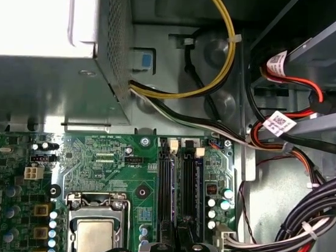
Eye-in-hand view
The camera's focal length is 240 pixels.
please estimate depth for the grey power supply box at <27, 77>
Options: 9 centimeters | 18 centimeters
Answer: 9 centimeters
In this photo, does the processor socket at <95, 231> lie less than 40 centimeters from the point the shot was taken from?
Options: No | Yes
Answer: Yes
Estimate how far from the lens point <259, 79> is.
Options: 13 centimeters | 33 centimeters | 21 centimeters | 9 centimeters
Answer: 21 centimeters
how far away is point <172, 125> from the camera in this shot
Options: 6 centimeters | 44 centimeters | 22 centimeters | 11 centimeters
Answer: 22 centimeters
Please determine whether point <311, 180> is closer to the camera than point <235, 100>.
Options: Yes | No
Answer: Yes
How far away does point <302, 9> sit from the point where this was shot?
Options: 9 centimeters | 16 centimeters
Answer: 16 centimeters
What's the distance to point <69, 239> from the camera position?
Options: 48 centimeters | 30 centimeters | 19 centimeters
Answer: 19 centimeters
